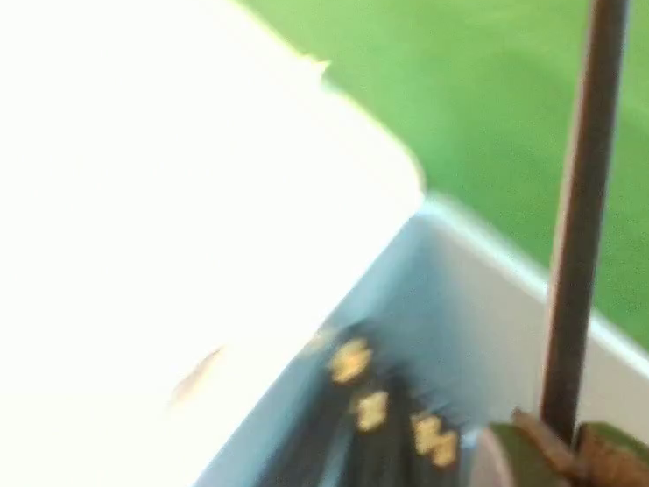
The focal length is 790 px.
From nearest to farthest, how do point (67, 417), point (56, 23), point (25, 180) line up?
point (67, 417), point (25, 180), point (56, 23)

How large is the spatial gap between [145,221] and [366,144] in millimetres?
140

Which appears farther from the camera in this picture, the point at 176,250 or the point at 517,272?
the point at 517,272

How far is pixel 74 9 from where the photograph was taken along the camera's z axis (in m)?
0.406

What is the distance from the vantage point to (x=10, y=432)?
261 mm

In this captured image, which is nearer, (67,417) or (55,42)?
(67,417)

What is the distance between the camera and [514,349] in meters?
0.440

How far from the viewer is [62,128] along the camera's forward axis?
0.357 metres

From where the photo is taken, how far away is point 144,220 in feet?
1.128

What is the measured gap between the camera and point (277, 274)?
366 millimetres

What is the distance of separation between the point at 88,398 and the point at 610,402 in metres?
0.279

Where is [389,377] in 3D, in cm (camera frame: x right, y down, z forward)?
(3.7, 7.7, 45.7)

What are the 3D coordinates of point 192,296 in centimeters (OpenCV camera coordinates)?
(-5.6, 2.2, 33.2)

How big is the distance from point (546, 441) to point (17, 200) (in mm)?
271

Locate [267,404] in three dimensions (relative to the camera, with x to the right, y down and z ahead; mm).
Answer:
(-23, 66, 322)

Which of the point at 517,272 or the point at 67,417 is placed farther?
the point at 517,272

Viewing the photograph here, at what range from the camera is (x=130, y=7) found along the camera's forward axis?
0.427m

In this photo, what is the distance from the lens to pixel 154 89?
1.314ft

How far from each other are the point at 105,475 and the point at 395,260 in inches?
8.41

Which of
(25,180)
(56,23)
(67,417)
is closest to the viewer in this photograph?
(67,417)

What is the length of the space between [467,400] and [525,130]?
0.158 m

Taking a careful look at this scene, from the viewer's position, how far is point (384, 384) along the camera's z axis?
45.3 cm

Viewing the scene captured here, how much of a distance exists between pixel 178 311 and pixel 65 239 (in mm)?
55
